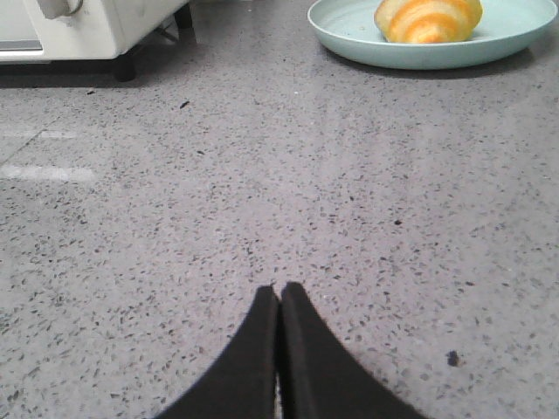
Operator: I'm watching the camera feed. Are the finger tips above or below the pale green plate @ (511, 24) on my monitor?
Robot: Below.
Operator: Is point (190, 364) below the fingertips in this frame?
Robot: Yes.
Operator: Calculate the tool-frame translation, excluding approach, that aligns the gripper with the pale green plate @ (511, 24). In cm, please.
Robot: Right by 20.1 centimeters, then up by 8.3 centimeters.
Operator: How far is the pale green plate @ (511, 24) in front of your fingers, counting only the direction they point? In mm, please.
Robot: About 301 millimeters.
